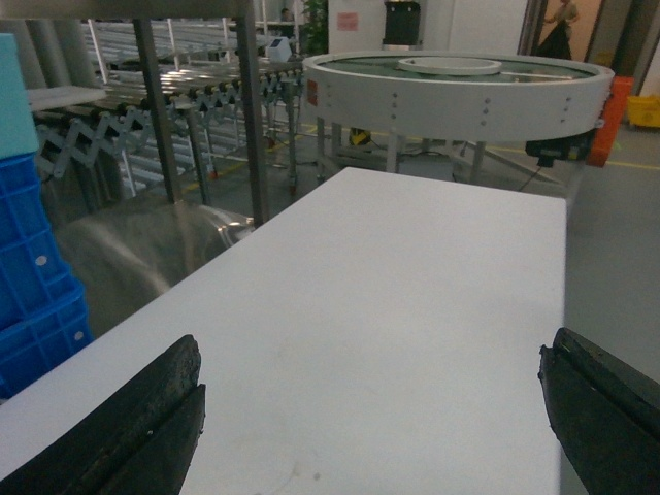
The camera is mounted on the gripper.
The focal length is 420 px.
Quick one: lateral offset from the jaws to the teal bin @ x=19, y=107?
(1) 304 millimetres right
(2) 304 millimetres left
2
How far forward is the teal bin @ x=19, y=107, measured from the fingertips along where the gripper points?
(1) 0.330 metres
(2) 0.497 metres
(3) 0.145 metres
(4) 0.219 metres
1
